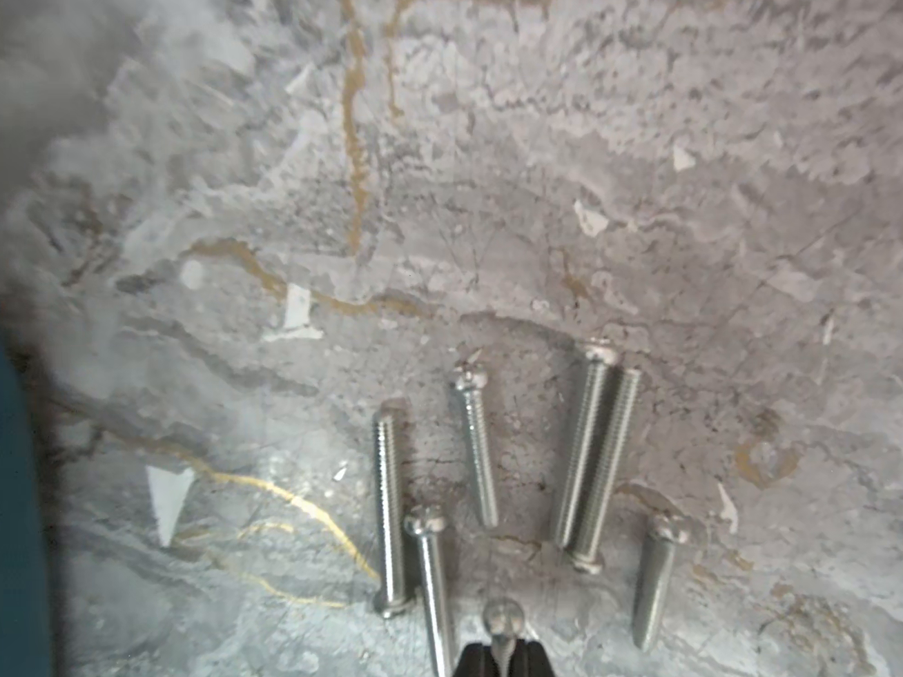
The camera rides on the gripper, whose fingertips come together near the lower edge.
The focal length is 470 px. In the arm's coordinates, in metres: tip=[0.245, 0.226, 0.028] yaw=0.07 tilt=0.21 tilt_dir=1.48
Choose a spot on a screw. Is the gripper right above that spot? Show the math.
Screw: pixel (501, 616)
Spot straight below the gripper: (513, 607)
Error right in the image ~ -0.003 m
Error up in the image ~ -0.002 m
Image right, in the arm's axes = (cos(yaw), sin(yaw)) = (cos(0.07), sin(0.07)) = (0.998, 0.070)
Image up, in the arm's axes = (-sin(yaw), cos(yaw)) = (-0.070, 0.998)
Move = error right * image right + error up * image up = -0.003 * (0.998, 0.070) + (-0.002) * (-0.070, 0.998) = (-0.003, -0.002) m
Target = tip + move = (0.245, 0.226) + (-0.003, -0.002) = (0.242, 0.224) m
Distance to move = sqrt((-0.003)**2 + (-0.002)**2) = 0.004 m
Lined up (within 0.02 m)? 0.004 < 0.02, so yes
